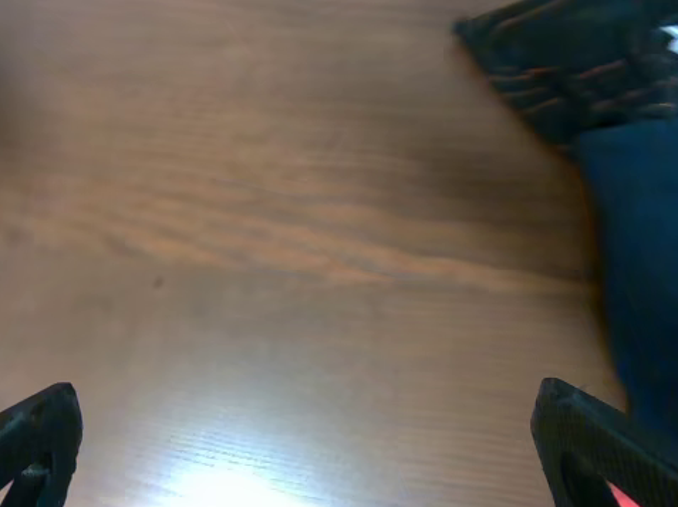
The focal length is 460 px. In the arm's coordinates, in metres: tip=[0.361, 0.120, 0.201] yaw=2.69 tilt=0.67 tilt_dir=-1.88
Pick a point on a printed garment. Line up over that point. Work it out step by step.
Printed garment: at (592, 61)
Where the gripper would land: (342, 380)
Offset right in the image ≈ 0.175 m
Offset up in the image ≈ 0.212 m
Image right, in the arm's axes = (cos(yaw), sin(yaw)) = (cos(2.69), sin(2.69)) = (-0.900, 0.436)
Image up, in the arm's axes = (-sin(yaw), cos(yaw)) = (-0.436, -0.900)
Move = offset right * image right + offset up * image up = 0.175 * (-0.900, 0.436) + 0.212 * (-0.436, -0.900) = (-0.250, -0.115) m
Goal = tip + move = (0.361, 0.120) + (-0.250, -0.115) = (0.111, 0.005) m
Length of the move = sqrt((-0.250)^2 + (-0.115)^2) = 0.275 m
Lined up to begin with (within 0.02 m)? 0.275 >= 0.02, so no
